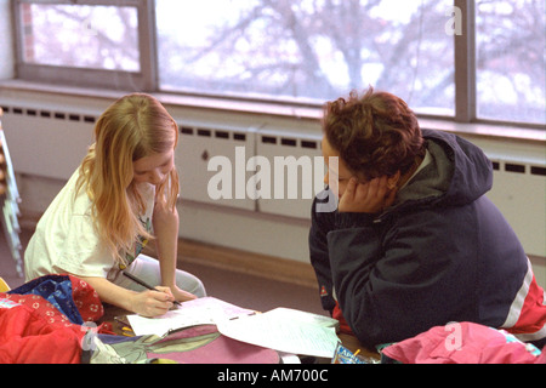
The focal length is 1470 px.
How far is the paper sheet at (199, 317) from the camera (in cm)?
286.1
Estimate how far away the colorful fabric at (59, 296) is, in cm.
288.5
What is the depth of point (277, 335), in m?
2.76
